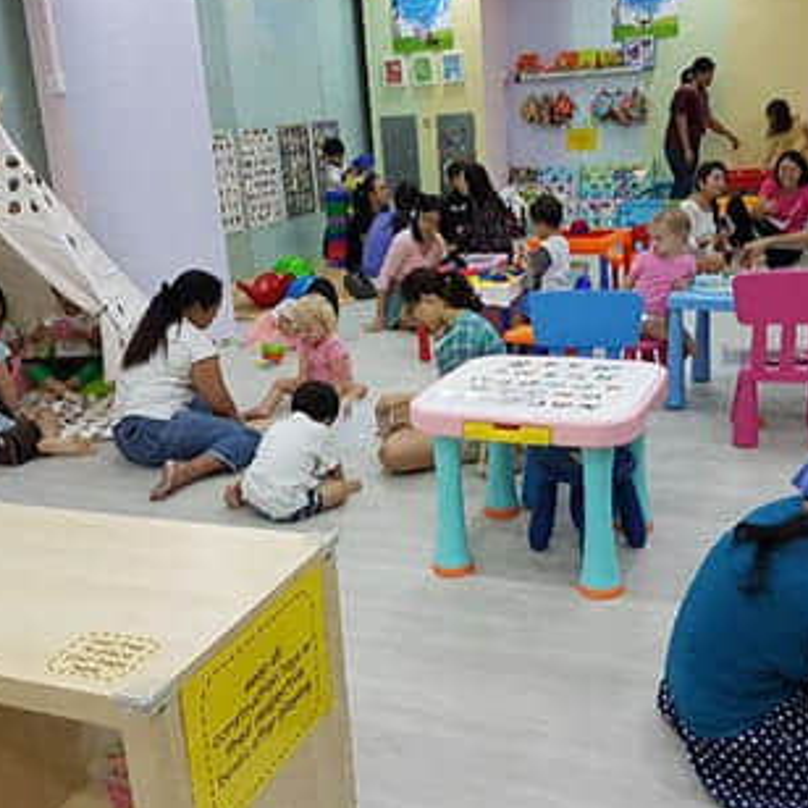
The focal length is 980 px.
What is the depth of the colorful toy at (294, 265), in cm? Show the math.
Endpoints: (274, 262), (315, 268)
Real size ≈ 33.7 cm
Size in the image = sqrt((315 - 274)^2 + (268 - 262)^2) = 41 px
Depth = focal length * real size / size in the image = 980 * 33.7 / 41 = 805.5 cm
